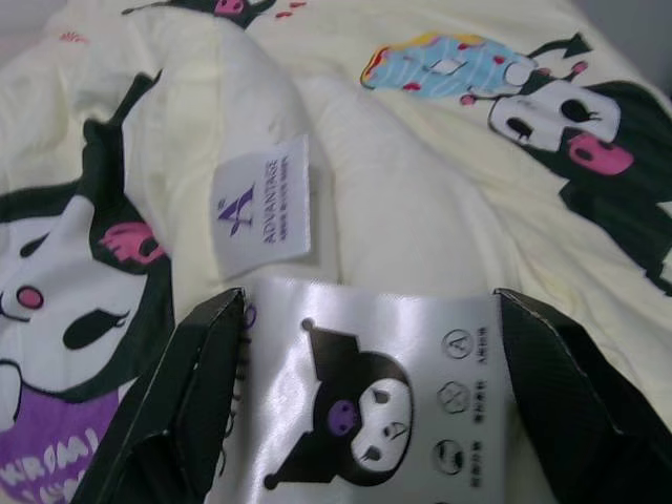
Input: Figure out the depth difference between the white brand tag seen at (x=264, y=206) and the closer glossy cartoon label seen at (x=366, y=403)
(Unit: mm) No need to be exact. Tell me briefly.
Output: Roughly 28 millimeters.
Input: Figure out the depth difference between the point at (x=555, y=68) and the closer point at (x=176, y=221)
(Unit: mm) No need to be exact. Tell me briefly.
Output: Roughly 210 millimeters.
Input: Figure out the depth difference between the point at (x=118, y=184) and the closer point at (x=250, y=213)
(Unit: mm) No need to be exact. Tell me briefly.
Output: Roughly 99 millimeters.
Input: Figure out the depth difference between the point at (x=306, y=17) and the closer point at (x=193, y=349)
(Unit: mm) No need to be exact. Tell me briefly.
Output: Roughly 413 millimeters.
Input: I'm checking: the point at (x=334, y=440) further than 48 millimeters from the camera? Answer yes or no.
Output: Yes.
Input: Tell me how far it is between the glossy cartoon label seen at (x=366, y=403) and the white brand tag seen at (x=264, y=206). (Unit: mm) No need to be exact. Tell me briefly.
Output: It comes to 62 millimeters.
